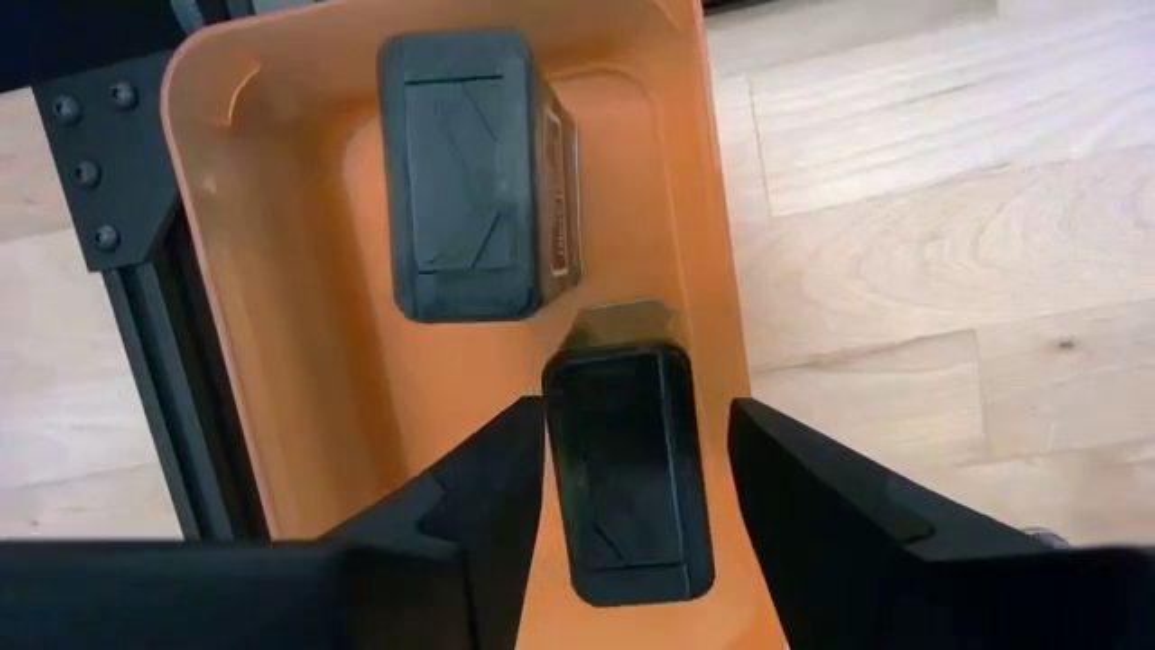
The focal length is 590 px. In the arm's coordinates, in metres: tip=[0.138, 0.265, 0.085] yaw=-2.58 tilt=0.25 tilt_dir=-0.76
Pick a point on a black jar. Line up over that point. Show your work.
Black jar: at (621, 473)
Spot straight below the gripper: (635, 426)
Error right in the image ~ -0.003 m
Error up in the image ~ -0.010 m
Image right, in the arm's axes = (cos(yaw), sin(yaw)) = (cos(-2.58), sin(-2.58)) = (-0.846, -0.533)
Image up, in the arm's axes = (-sin(yaw), cos(yaw)) = (0.533, -0.846)
Move = error right * image right + error up * image up = -0.003 * (-0.846, -0.533) + (-0.010) * (0.533, -0.846) = (-0.003, 0.010) m
New position = tip + move = (0.138, 0.265) + (-0.003, 0.010) = (0.135, 0.275) m
Length of the move = sqrt((-0.003)**2 + 0.010**2) = 0.010 m
Lined up already (within 0.02 m)? 0.010 < 0.02, so yes
